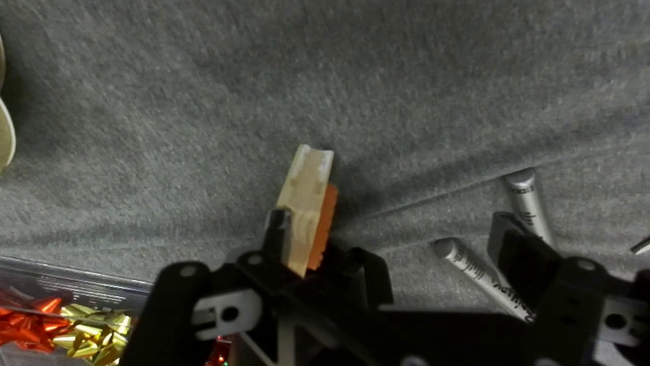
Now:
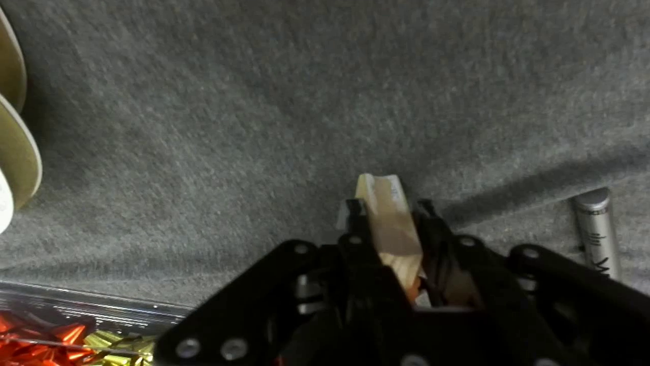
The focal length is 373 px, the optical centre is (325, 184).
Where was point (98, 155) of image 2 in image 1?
[69, 131]
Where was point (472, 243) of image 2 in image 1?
on the gripper
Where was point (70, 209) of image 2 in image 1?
[45, 182]
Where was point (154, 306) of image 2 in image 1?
[126, 282]
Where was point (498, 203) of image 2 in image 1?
[437, 182]
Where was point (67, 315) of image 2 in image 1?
[46, 288]
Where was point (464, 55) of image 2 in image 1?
[387, 39]
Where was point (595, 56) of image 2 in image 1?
[504, 41]
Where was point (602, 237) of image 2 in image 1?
[533, 215]
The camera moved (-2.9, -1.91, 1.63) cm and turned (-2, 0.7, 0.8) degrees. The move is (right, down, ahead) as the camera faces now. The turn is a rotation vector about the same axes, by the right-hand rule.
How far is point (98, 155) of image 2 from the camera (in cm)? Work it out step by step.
Same point in image 1: (69, 131)
Lens distortion: small
Corrected for the turn = (69, 131) rotated by (2, -0.7, -0.8) degrees = (60, 121)
Disparity in x = 60 - 98 = -38 px
Pixels from centre = 60 - 325 = -265 px
Depth = (focal length * move right - pixels from centre * move ahead) / disparity = (373 * (-2.9) - (-265) * 1.63) / (-38) = (-1081.7 - (-431.95)) / (-38) = -649.75 / (-38) = 17.1 cm
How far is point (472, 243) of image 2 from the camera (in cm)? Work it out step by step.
Same point in image 1: it moves with the camera, so can't triangulate
Estimated depth ~ 12.7 cm
